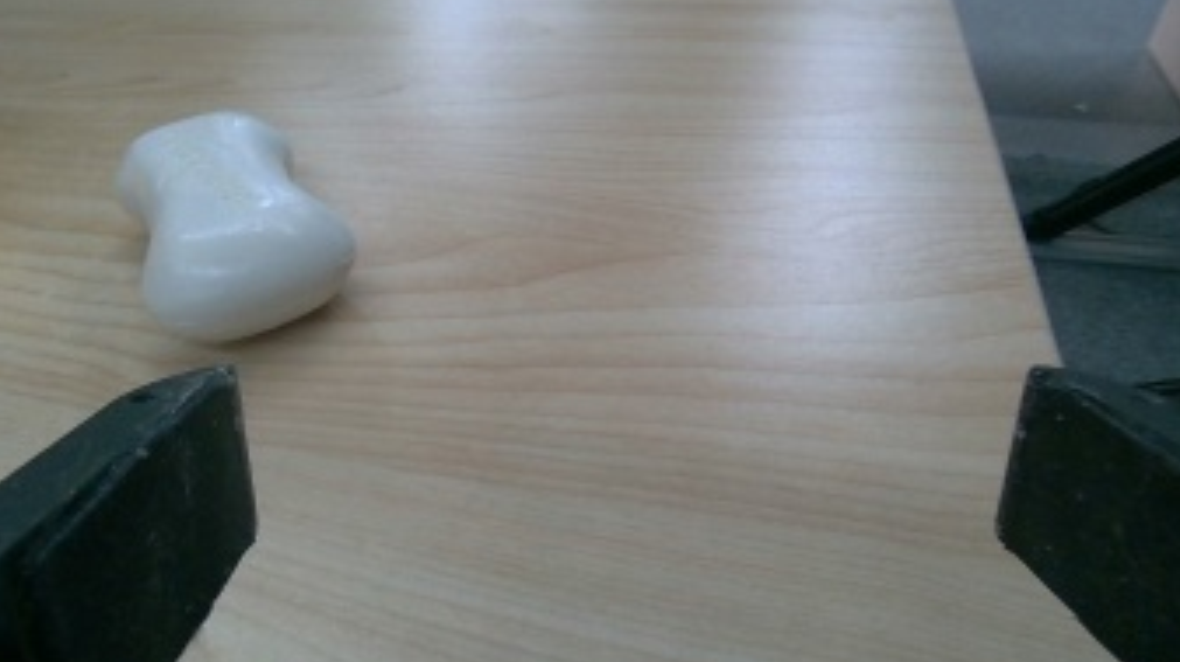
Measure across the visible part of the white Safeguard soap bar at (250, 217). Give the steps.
True span ~ 4.1 cm
Edges: (148, 247), (313, 200)
Span in pixels = sqrt((313 - 148)**2 + (247 - 200)**2) = 172 px
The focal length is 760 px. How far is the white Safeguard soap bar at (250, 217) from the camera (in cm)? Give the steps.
Distance from the camera = focal length * true span / span in pixels = 760 * 4.1 / 172 = 18.1 cm
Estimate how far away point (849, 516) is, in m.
0.14
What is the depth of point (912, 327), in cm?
18.0
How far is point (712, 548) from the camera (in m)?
0.14
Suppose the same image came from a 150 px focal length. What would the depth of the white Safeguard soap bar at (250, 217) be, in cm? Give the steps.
Distance from the camera = focal length * true span / span in pixels = 150 * 4.1 / 172 = 3.6 cm
